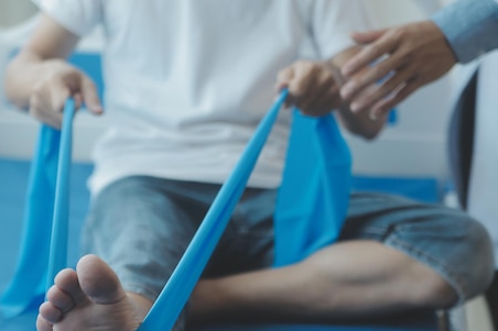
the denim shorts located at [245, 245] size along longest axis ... 72 cm
